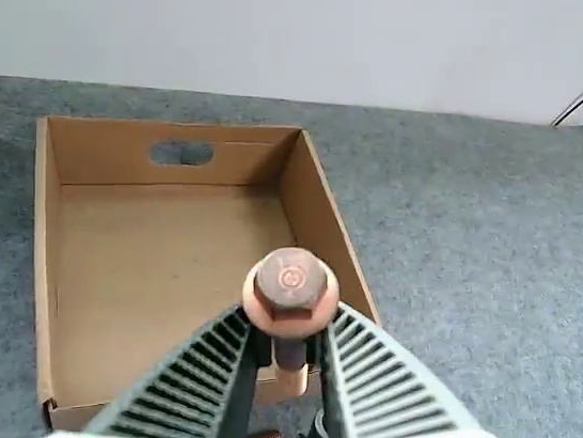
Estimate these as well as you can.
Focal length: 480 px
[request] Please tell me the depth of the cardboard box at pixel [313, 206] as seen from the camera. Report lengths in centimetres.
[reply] I'd say 35.0 centimetres.
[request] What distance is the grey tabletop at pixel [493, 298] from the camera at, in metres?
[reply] 0.409 metres or so.
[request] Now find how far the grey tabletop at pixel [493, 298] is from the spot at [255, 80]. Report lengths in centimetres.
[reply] Around 29.9 centimetres, point to point.
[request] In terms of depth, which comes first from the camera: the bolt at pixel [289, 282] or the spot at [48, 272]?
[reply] That would be the bolt at pixel [289, 282].
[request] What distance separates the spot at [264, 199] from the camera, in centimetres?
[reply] The spot at [264, 199] sits about 40.6 centimetres away.
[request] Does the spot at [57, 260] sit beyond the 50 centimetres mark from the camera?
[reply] no
